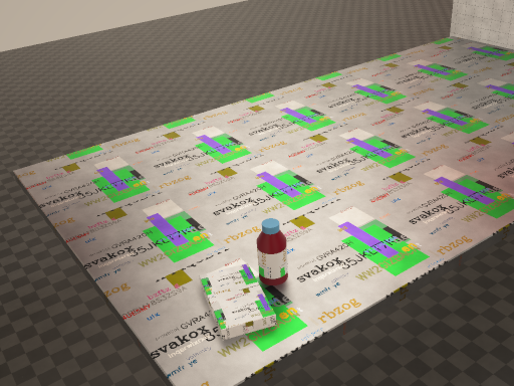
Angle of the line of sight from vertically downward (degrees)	60
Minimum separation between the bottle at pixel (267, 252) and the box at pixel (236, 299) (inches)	0.5
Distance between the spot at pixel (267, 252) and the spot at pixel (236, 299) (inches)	3.7
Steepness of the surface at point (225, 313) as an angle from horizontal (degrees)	0
